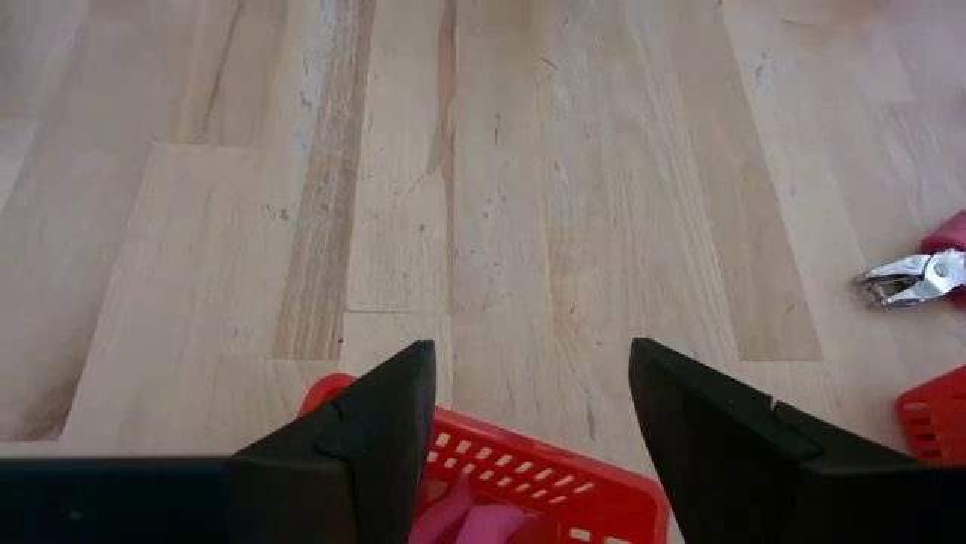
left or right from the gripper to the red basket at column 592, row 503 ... Right
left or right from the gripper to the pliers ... Right
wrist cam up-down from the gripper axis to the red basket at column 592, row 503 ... 7.2 centimeters down
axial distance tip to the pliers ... 14.4 centimeters
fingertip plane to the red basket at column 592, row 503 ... 2.9 centimeters
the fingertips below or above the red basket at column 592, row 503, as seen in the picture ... Above
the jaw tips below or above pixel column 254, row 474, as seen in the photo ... Above
